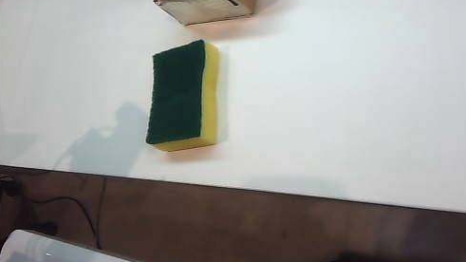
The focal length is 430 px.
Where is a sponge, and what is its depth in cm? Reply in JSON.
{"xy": [183, 121], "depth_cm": 42.0}
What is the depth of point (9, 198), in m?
2.116
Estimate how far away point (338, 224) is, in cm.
115.4
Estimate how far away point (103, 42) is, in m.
0.587
